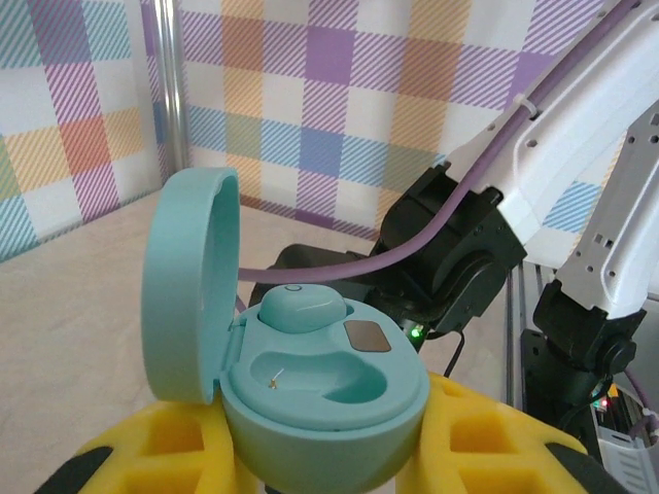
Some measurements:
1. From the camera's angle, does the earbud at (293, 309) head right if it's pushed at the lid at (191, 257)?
no
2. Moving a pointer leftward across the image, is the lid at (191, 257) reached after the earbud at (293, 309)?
yes
